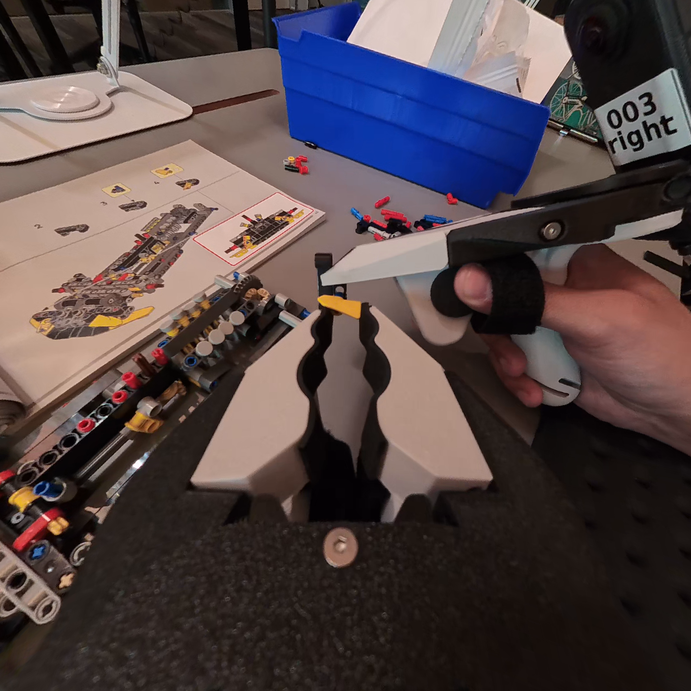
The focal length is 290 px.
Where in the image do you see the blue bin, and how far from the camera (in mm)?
(392, 112), 301 mm

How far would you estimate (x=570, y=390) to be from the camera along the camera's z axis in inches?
6.63

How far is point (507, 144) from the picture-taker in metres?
0.279

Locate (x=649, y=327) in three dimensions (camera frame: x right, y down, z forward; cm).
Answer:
(12.6, -0.8, 12.0)

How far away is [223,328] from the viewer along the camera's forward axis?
16.0cm

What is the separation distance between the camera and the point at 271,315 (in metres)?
0.197

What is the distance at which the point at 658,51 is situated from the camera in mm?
109

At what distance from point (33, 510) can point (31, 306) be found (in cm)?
14.0

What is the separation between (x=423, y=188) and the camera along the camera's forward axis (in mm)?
350

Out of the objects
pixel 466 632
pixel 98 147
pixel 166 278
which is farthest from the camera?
pixel 98 147

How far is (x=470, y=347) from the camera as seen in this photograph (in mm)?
225

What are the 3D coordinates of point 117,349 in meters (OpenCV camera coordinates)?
(-0.142, 0.003, 0.180)

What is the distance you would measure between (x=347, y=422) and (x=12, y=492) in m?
0.151

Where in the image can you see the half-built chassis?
(209, 336)

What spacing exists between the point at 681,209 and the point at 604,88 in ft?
0.223

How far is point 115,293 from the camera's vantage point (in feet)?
0.665

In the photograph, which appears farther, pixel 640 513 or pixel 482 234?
pixel 640 513

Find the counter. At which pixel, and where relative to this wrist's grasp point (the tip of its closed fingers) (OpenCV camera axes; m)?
(239,97), offset (-0.154, -0.345, 0.267)

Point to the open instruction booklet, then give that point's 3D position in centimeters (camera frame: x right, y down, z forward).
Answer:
[123,239], at (-17.8, -8.5, 23.3)

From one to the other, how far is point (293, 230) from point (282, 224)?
12 millimetres

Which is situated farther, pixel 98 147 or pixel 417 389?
pixel 98 147
